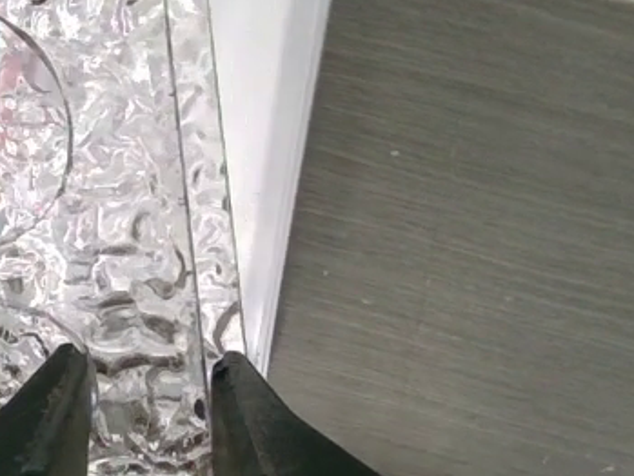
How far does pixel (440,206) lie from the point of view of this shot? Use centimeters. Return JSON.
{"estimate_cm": 33.9}
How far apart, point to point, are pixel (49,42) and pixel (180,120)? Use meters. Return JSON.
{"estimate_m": 0.024}
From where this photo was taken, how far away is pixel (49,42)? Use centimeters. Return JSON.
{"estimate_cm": 11.6}
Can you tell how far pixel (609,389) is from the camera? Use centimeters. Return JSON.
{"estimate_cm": 35.7}
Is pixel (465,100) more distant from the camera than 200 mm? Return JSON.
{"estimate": true}
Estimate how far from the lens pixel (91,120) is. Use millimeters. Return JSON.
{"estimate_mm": 121}
